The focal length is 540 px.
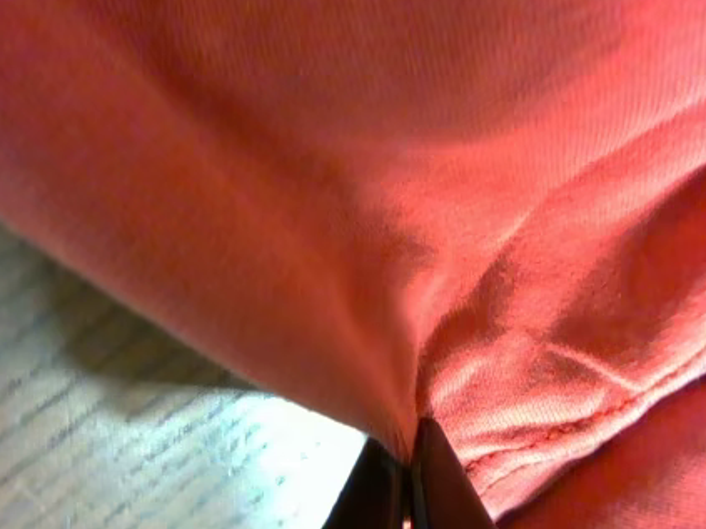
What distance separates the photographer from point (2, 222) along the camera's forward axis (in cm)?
8.0

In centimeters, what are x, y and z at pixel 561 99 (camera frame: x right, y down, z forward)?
(3.6, -2.8, 9.0)

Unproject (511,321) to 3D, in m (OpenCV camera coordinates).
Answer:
(0.033, 0.012, 0.110)

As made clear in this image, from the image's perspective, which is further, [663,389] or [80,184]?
[663,389]

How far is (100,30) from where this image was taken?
76 mm

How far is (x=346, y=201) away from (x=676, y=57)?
0.064 m

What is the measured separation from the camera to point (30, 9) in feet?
0.236

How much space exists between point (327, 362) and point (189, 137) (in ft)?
0.143

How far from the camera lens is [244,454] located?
0.338ft

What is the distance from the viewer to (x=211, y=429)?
100mm

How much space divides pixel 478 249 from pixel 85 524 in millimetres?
88

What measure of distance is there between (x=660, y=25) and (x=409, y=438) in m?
0.083

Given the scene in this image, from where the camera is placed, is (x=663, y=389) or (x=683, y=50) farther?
(x=663, y=389)

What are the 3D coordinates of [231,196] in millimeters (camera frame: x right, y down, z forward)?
(-19, -11, 88)

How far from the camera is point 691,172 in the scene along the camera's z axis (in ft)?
0.353

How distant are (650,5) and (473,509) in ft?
0.272

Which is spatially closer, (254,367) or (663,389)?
(254,367)

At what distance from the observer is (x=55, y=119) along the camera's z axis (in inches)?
3.03

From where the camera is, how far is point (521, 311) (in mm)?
110

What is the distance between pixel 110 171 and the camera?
0.081 meters

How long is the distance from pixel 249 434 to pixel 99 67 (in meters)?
0.065
